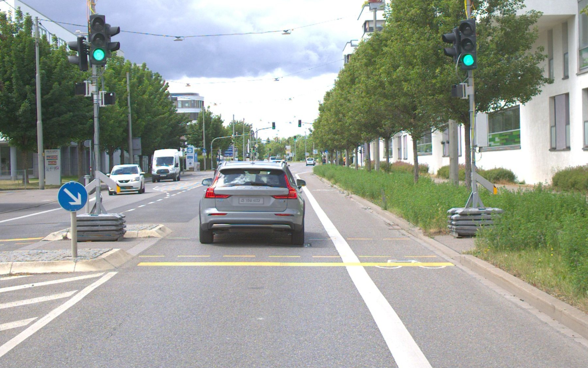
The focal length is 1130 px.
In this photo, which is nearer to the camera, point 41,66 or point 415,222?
point 415,222

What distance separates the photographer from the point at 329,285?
13.8 m

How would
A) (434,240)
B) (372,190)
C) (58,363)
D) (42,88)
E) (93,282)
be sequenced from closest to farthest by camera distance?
(58,363) < (93,282) < (434,240) < (372,190) < (42,88)

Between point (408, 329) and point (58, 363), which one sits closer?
point (58, 363)

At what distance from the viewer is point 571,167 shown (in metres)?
46.5

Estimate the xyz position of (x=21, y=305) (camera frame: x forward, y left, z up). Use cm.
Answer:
(1182, 286, -126)

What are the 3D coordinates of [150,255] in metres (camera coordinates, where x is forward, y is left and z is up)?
(17.73, 2.27, -1.12)

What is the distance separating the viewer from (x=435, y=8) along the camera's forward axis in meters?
27.3

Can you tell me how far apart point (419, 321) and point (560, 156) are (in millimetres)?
39196

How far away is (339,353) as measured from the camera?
357 inches

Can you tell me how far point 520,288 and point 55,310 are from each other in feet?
16.9

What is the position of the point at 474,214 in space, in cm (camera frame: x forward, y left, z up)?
(2032, -325, -55)

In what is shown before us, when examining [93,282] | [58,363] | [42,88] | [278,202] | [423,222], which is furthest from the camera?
[42,88]

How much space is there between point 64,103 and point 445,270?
5645 centimetres

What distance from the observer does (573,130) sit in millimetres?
46414

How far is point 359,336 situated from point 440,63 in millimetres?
17667

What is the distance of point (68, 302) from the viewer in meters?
12.1

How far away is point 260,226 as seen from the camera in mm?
18673

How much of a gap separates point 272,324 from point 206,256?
7.58 metres

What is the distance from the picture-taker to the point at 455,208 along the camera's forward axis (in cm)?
2203

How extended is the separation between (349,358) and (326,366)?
0.40 metres

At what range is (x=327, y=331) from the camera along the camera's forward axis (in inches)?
399

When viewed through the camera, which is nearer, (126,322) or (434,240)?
(126,322)
